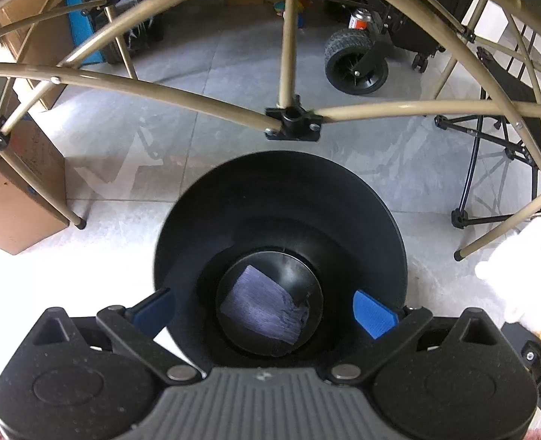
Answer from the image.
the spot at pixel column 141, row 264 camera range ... 48.4 cm.
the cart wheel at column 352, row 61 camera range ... 60.2 cm.
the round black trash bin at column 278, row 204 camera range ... 32.9 cm.
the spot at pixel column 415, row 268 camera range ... 50.2 cm.
